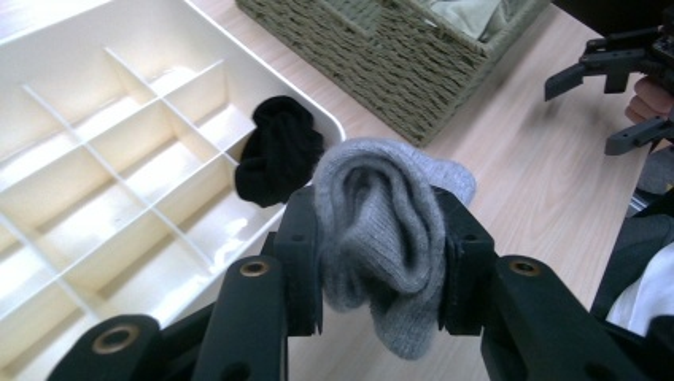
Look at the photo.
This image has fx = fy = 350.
[request] Report the depth value at the black rolled sock located at x=278, y=159. In cm, please. Reply in plain English.
[reply] 21.1 centimetres, roughly.
[request] From the camera's point of view, is the point at x=587, y=181 or the point at x=59, y=99 farther away? Reply in plain English.
[reply] The point at x=587, y=181 is the more distant one.
[request] From this vantage point, how far off is the cream divided box located at x=96, y=167? In cm, please. Reply in plain English.
[reply] I'd estimate 23.7 centimetres.
[request] Between the point at x=625, y=316 and the point at x=247, y=203, which is further from where the shot was taken? Reply in plain English.
[reply] The point at x=625, y=316 lies farther out.
[request] Please report the distance between the lens and the point at x=566, y=173. In cm, please. Reply in plain English.
[reply] The point at x=566, y=173 sits about 35.9 centimetres away.
[request] how far away is the point at x=121, y=183 from the camera in this shot
In cm, please. Reply in plain English.
[reply] Depth: 25.1 centimetres.
